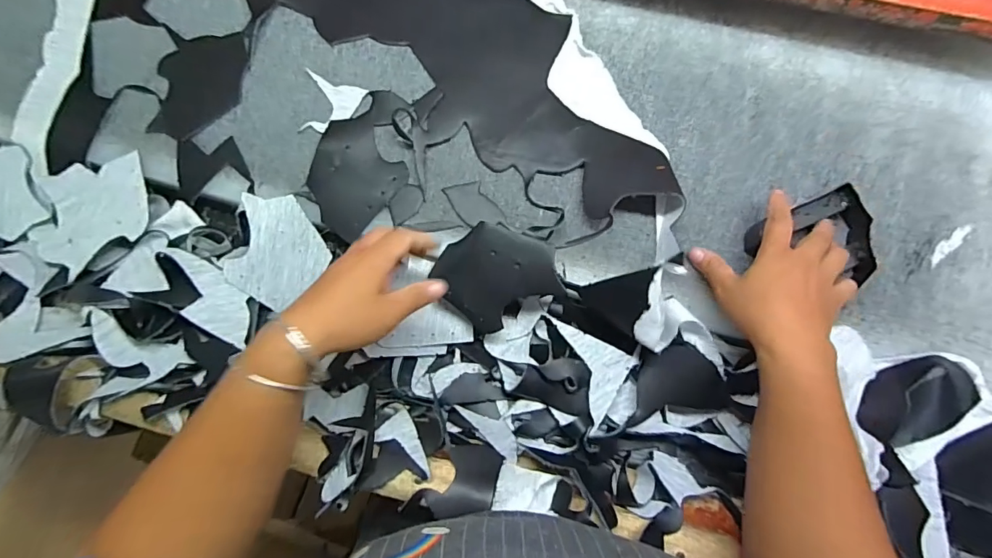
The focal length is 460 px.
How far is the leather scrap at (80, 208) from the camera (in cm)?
47.8
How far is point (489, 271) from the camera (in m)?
0.43
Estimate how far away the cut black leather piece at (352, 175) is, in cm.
49.0
